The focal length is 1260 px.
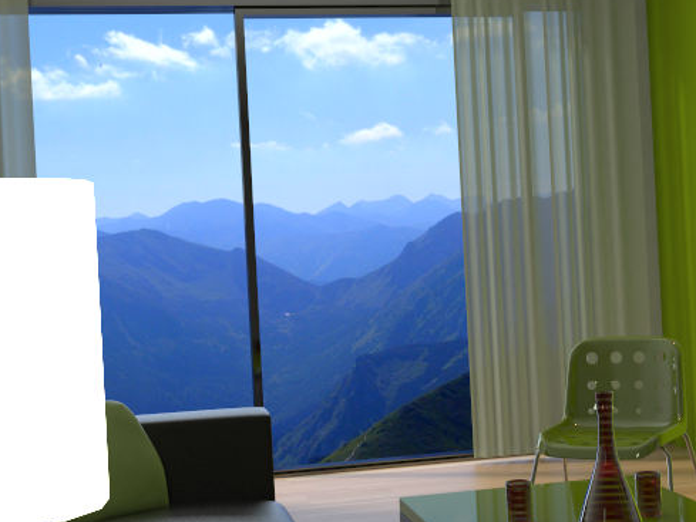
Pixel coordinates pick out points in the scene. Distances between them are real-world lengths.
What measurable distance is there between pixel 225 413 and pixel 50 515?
2785mm

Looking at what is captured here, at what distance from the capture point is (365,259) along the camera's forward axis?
1281cm

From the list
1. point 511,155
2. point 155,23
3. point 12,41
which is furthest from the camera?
point 155,23

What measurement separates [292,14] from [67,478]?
5.34 metres

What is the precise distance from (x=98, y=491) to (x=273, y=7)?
528 centimetres

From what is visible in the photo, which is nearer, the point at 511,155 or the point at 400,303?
the point at 511,155

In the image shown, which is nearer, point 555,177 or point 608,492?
point 608,492

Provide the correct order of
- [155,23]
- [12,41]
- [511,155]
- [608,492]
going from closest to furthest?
1. [608,492]
2. [12,41]
3. [511,155]
4. [155,23]

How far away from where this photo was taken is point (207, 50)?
12.7 meters

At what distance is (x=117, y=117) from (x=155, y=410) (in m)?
2.89

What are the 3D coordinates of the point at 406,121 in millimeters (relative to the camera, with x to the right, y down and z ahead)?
(594, -1413, 12760)

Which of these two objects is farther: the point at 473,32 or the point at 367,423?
the point at 367,423

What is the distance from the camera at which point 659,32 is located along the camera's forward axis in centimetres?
671

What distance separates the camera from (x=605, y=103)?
6.72 meters

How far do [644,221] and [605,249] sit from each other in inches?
10.2

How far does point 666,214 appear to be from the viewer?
674 centimetres

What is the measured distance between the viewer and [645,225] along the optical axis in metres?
6.87

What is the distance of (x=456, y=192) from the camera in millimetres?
12700

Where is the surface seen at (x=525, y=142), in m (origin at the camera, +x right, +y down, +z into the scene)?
(0.94, -0.62, 6.60)

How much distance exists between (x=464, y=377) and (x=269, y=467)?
28.4ft

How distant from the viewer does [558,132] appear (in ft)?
21.8

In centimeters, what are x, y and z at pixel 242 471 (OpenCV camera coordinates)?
(-34, 69, 418)

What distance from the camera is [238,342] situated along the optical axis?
1272 centimetres
